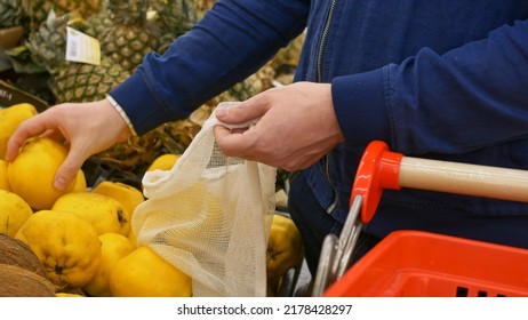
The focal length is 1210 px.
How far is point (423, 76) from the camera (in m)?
1.064
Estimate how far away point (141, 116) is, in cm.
135.2
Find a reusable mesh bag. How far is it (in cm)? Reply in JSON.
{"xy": [209, 218], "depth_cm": 124.4}
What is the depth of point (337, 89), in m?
1.076
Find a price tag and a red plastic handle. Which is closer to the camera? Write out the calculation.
Price tag: pixel (82, 47), depth ≈ 177.2 cm
Red plastic handle: pixel (375, 176), depth ≈ 99.3 cm
Compare the depths: 99.3 < 177.2
Closer: red plastic handle
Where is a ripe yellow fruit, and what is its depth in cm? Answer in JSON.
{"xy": [63, 246], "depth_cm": 119.5}
